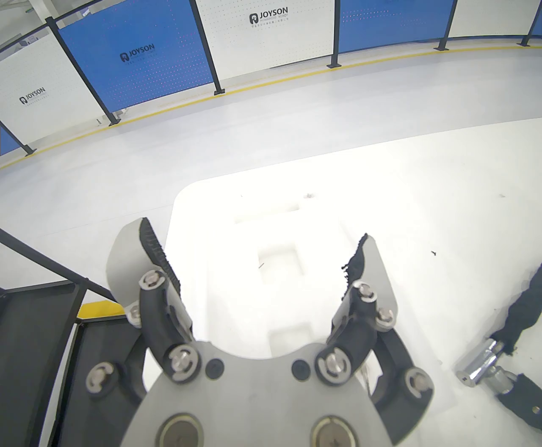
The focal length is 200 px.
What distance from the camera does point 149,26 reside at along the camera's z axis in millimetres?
1921

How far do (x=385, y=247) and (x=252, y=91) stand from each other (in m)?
2.634

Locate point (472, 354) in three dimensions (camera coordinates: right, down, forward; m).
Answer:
(0.206, 0.123, 0.174)

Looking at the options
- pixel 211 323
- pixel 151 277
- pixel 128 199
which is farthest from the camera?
pixel 128 199

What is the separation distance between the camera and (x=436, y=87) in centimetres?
171.0

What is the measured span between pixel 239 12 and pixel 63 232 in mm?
2610

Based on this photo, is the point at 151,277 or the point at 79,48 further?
the point at 79,48

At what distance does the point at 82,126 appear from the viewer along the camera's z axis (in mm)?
2601

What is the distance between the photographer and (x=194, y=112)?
2.259m

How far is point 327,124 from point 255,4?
5.076 feet

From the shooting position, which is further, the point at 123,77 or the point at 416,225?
the point at 123,77

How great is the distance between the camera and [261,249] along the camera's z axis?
0.809 feet

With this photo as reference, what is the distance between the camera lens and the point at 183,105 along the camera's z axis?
246.7cm

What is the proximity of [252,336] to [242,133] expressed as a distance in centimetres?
185.3

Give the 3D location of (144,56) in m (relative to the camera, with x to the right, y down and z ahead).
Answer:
(-1.282, -1.902, 2.123)

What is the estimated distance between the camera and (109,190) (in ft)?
5.374

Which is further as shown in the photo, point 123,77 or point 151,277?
point 123,77

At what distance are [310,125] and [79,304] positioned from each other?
5.897 feet

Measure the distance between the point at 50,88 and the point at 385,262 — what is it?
145.83 inches

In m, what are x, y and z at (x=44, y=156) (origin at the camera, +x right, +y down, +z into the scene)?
(-2.797, -0.914, 2.424)

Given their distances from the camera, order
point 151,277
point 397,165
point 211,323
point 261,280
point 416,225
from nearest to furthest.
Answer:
point 151,277 → point 211,323 → point 261,280 → point 416,225 → point 397,165

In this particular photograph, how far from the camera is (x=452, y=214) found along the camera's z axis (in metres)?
0.272

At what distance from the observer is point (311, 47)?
222.9 centimetres
